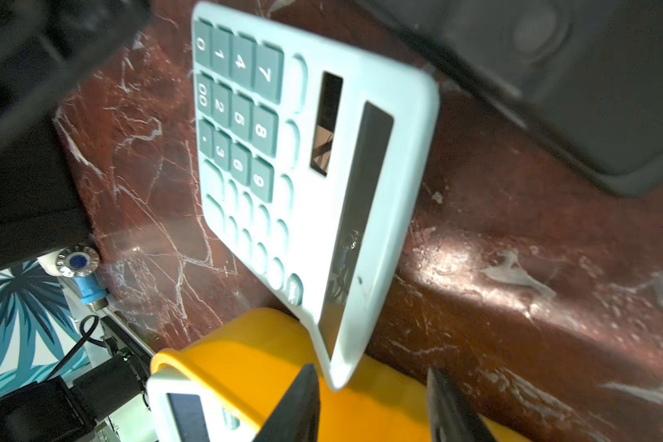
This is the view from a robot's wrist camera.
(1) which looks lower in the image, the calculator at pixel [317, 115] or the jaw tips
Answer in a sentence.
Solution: In the image, the jaw tips appear lower than the calculator at pixel [317, 115].
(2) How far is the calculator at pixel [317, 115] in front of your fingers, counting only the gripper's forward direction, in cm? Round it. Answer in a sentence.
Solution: In the pointing direction, the distance still to close between the jaws and the calculator at pixel [317, 115] is 4 centimeters.
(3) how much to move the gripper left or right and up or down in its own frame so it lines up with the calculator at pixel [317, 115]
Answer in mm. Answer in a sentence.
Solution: In the end effector's frame, pointing the fingers straight at the calculator at pixel [317, 115] calls for a shift of 20 millimeters left and 77 millimeters up.
